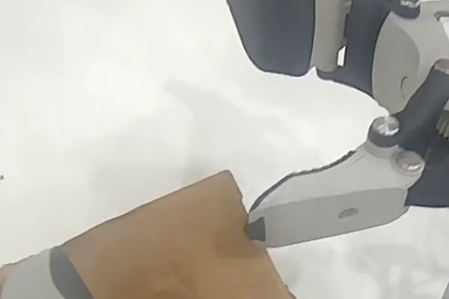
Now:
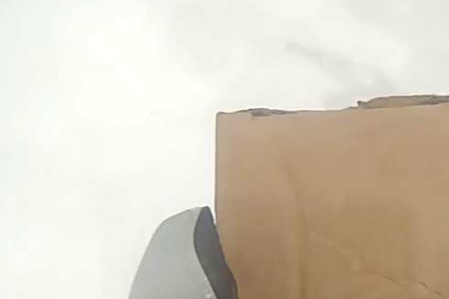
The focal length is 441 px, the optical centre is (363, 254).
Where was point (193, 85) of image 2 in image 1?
out of view
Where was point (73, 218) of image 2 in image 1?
out of view
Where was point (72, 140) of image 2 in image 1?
out of view
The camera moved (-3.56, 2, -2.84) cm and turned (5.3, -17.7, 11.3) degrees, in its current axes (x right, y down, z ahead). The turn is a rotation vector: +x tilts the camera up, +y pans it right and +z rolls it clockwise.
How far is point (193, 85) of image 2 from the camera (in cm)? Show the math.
In image 1: out of view, so can't triangulate
Depth by eye ≈ 29.6 cm
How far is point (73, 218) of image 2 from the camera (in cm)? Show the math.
In image 1: out of view, so can't triangulate
Depth by eye ≈ 23.8 cm
